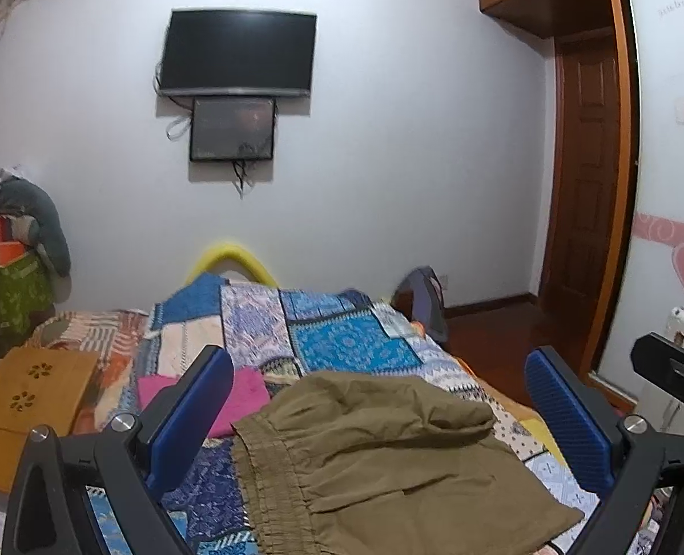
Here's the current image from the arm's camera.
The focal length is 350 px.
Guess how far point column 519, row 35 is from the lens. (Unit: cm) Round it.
175 centimeters.
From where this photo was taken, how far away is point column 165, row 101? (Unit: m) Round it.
1.34 meters.
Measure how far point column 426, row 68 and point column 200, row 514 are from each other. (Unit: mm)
2066 millimeters.
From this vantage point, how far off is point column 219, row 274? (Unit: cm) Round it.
166 centimeters.
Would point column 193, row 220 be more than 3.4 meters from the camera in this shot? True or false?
False.
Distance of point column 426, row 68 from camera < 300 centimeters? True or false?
True.
